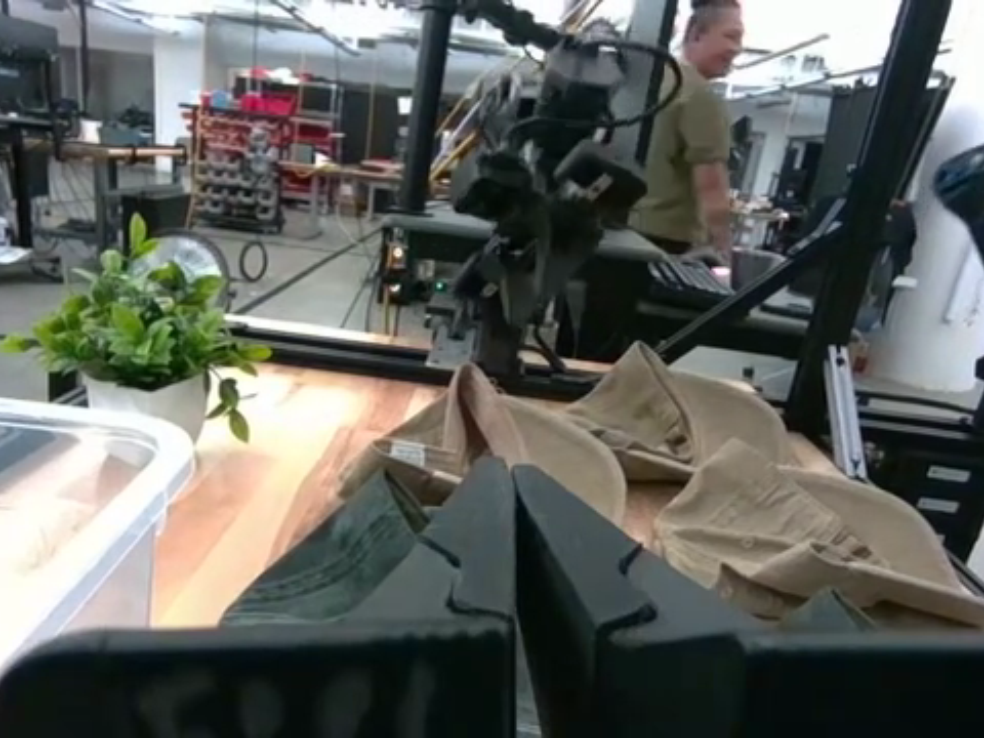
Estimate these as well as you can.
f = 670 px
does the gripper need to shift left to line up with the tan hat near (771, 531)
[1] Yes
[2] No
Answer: [2]
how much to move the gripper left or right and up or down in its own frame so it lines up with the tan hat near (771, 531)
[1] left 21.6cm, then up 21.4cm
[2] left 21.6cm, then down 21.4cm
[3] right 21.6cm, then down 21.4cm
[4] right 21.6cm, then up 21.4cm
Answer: [3]
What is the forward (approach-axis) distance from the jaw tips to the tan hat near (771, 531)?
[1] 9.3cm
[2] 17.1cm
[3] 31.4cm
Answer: [3]
